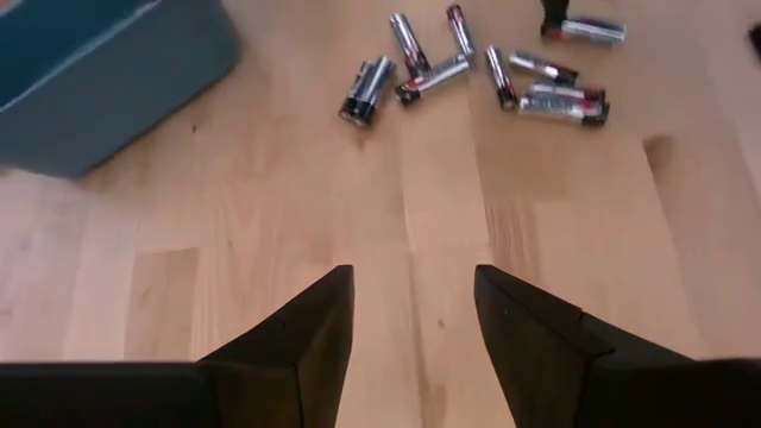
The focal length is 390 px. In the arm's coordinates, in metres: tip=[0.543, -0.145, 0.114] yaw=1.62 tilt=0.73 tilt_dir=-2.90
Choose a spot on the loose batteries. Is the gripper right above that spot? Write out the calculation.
Loose batteries: at (501, 79)
Going straight down, the gripper lands at: (438, 323)
Error right in the image ≈ 0.047 m
Error up in the image ≈ 0.146 m
Image right, in the arm's axes = (cos(yaw), sin(yaw)) = (cos(1.62), sin(1.62)) = (-0.049, 0.999)
Image up, in the arm's axes = (-sin(yaw), cos(yaw)) = (-0.999, -0.049)
Move = error right × image right + error up × image up = 0.047 × (-0.049, 0.999) + 0.146 × (-0.999, -0.049) = (-0.148, 0.040) m
Goal = tip + move = (0.543, -0.145) + (-0.148, 0.040) = (0.395, -0.105) m
Length of the move = √((-0.148)² + 0.040²) = 0.153 m
Lined up (within 0.02 m)? 0.153 ≥ 0.02, so no
